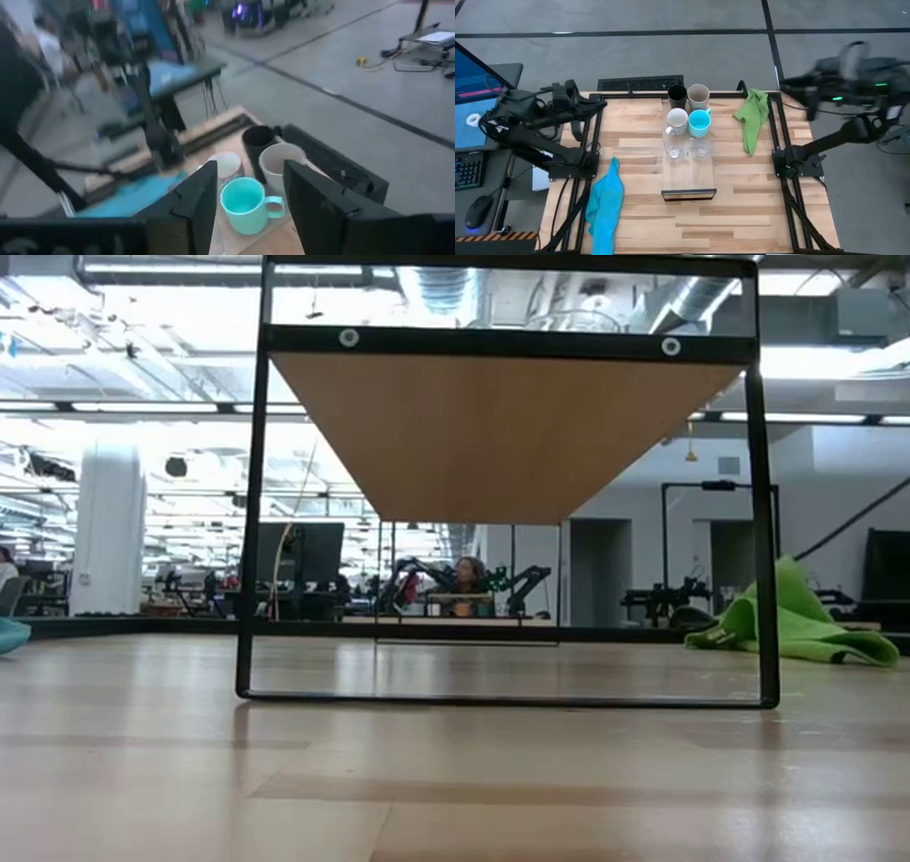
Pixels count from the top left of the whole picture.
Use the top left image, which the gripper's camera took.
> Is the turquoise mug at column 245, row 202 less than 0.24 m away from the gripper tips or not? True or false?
False
